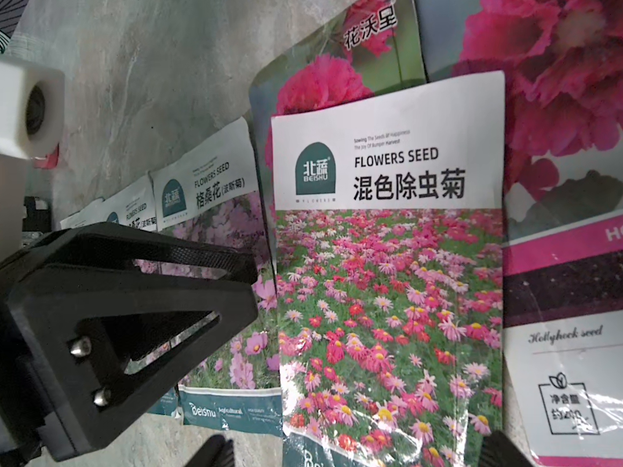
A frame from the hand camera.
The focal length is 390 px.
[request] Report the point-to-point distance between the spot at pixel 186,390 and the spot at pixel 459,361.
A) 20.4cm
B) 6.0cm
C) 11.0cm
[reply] A)
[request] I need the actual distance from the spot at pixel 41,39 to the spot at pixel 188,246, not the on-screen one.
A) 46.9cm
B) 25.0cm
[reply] A)
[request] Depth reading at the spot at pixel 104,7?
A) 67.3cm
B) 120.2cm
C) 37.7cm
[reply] C)
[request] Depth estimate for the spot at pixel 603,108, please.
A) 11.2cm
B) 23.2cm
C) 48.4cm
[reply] A)
